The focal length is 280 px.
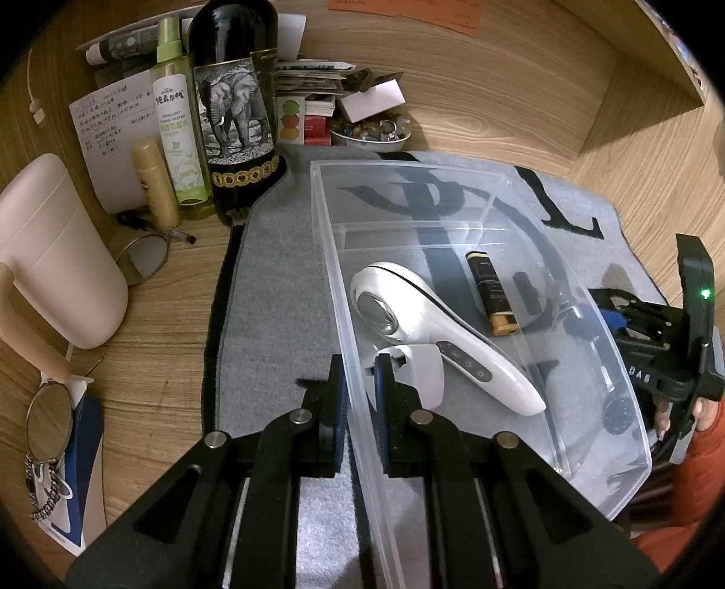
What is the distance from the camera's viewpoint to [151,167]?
0.182 metres

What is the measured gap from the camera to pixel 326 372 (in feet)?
0.554

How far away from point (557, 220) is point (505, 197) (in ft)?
0.660

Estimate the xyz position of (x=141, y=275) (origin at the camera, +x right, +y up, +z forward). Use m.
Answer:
(-0.212, 0.017, 0.204)

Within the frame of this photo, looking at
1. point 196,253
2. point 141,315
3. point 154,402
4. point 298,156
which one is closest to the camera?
point 154,402

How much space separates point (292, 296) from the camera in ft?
0.650

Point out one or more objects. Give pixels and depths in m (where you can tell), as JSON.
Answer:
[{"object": "wood side panel", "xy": [644, 149]}, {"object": "light wood-grain desk", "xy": [490, 90], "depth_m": 0.320}, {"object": "cream jug", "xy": [59, 253]}, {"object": "green spray bottle", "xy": [179, 122], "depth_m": 0.166}, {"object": "grey mat", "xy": [272, 280], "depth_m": 0.204}, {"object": "dark elephant-label bottle", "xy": [236, 108], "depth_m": 0.153}]

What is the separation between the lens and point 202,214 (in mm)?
250

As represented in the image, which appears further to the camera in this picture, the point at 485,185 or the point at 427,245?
the point at 427,245

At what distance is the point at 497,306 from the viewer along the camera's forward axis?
20.1 cm

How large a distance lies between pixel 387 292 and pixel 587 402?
20.2 centimetres

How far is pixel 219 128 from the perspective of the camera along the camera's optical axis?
0.161 meters

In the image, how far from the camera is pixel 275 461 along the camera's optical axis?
2.30 inches

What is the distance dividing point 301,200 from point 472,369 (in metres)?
0.206

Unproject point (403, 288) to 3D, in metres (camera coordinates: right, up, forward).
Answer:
(0.023, 0.002, 0.160)

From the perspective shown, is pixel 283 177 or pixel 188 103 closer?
pixel 188 103

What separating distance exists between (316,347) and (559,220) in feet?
1.240

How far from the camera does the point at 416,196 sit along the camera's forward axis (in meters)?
0.211
